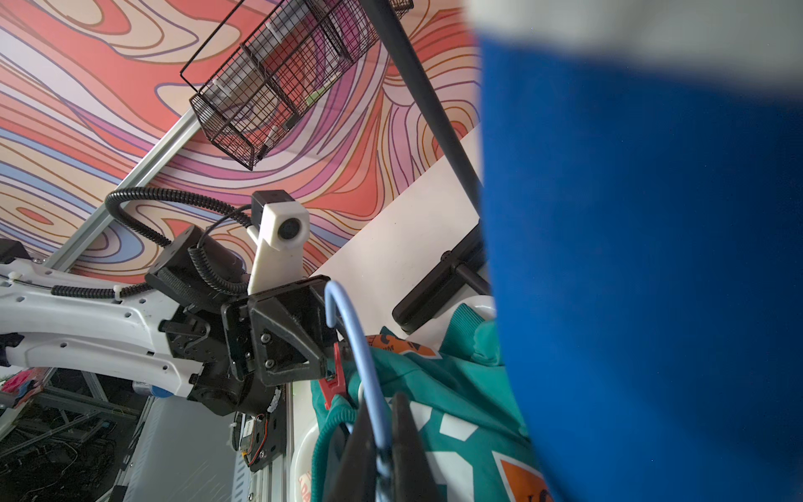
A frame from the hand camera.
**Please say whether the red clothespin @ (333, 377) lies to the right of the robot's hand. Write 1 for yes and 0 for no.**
0

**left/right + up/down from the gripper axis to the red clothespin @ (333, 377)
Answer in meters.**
left 0.040 and down 0.076

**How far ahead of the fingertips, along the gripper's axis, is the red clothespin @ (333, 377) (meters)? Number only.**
0.078

